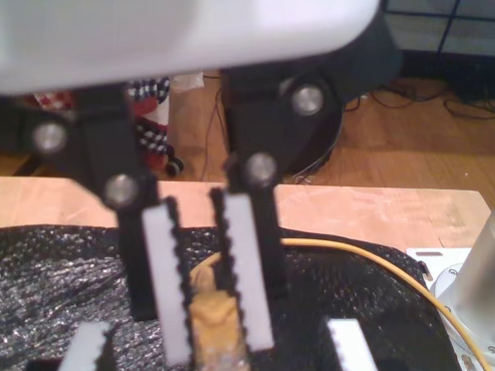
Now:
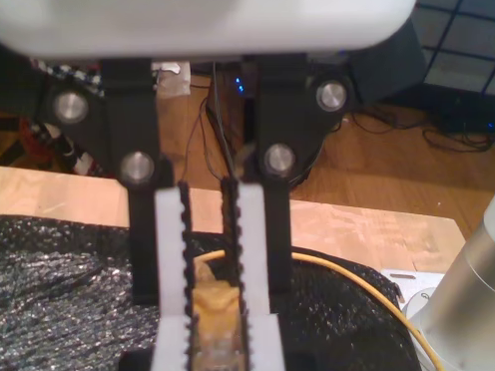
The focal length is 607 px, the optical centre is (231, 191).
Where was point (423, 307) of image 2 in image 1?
[452, 284]
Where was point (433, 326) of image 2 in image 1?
[463, 302]
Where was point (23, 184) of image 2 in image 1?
[45, 192]
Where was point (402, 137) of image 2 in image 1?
[423, 109]
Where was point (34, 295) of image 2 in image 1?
[62, 302]
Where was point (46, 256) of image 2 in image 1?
[70, 263]
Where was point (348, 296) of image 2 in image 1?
[373, 279]
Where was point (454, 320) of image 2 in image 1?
[484, 295]
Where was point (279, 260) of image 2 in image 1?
[273, 267]
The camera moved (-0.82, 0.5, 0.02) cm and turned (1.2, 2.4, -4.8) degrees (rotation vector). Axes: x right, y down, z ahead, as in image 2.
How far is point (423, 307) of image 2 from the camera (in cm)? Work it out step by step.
Same point in image 1: (452, 284)
Lens distortion: small
Corrected for the turn = (452, 284) rotated by (-1.2, -2.4, 4.8) degrees = (415, 313)
Disparity in x = 415 - 423 = -8 px, too small to triangulate
Depth ≈ 61.1 cm
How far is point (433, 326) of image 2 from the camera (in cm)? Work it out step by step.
Same point in image 1: (463, 302)
Lens distortion: small
Corrected for the turn = (463, 302) rotated by (-1.2, -2.4, 4.8) degrees = (425, 331)
Disparity in x = 425 - 433 = -8 px, too small to triangulate
Depth ≈ 58.1 cm
